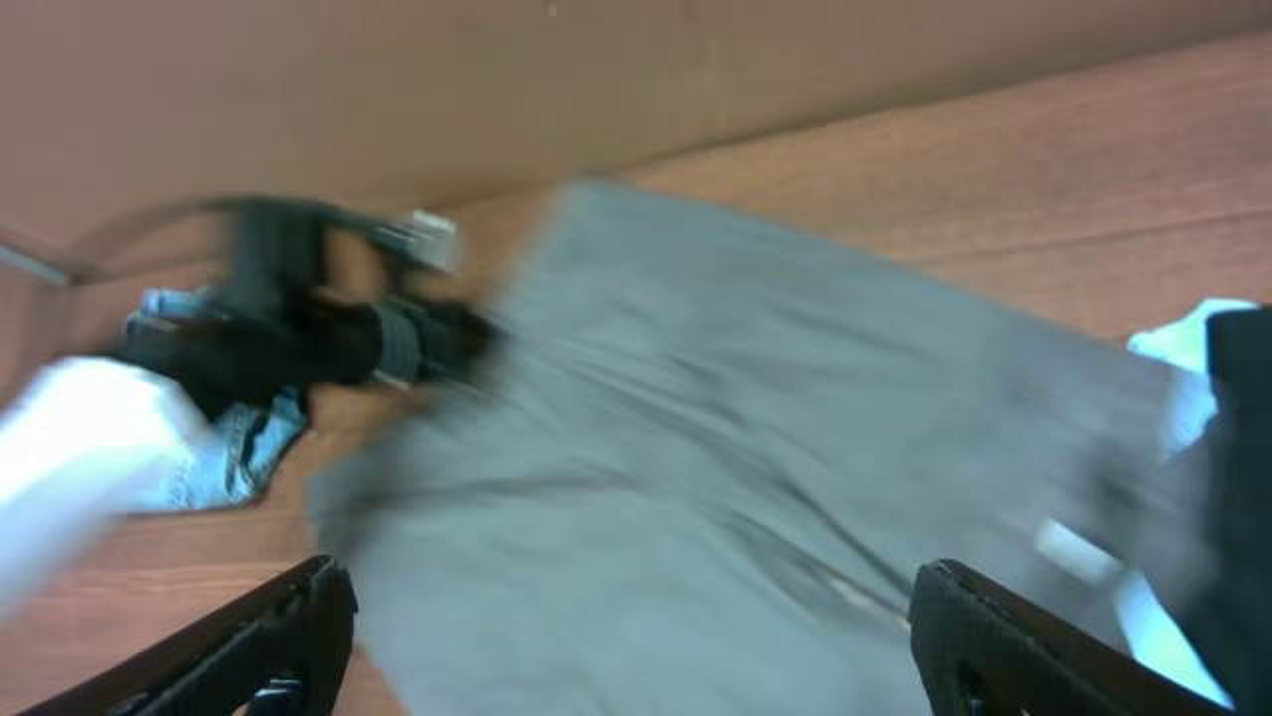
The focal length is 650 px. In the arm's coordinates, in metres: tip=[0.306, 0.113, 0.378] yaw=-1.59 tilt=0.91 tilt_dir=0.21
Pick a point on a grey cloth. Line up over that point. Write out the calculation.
Grey cloth: at (770, 424)
Spot straight below the gripper: (791, 649)
Offset right in the picture ≈ -0.001 m
Offset up in the picture ≈ 0.161 m
Picture right, in the arm's axes = (cos(yaw), sin(yaw)) = (cos(-1.59), sin(-1.59)) = (-0.019, -1.000)
Picture up, in the arm's axes = (-sin(yaw), cos(yaw)) = (1.000, -0.019)
Move = offset right · picture right + offset up · picture up = -0.001 · (-0.019, -1.000) + 0.161 · (1.000, -0.019) = (0.161, -0.002) m
Target = tip + move = (0.306, 0.113) + (0.161, -0.002) = (0.467, 0.111) m
Distance to move = √(0.161² + (-0.002)²) = 0.161 m
Lined up before the move (within 0.02 m)? 0.161 ≥ 0.02, so no
